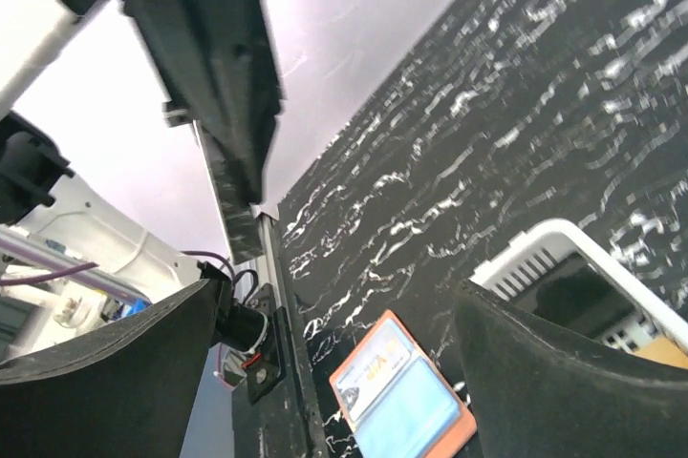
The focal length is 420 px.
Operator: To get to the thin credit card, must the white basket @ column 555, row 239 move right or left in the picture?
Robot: Left
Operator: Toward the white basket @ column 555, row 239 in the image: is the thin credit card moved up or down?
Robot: Up
